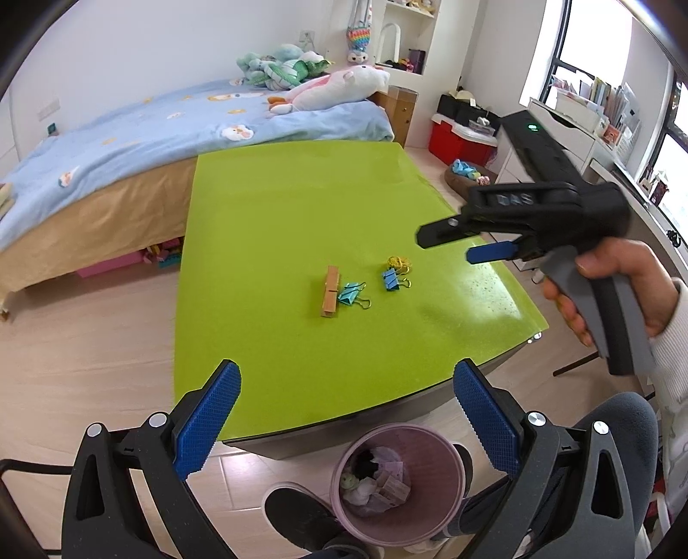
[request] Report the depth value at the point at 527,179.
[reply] 0.828 m
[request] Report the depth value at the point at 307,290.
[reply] 0.284 m
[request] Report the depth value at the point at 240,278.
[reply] 0.282 m
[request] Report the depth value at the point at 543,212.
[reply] 0.120 m
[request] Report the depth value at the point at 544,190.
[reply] 0.118 m
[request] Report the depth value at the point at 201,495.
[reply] 0.383 m
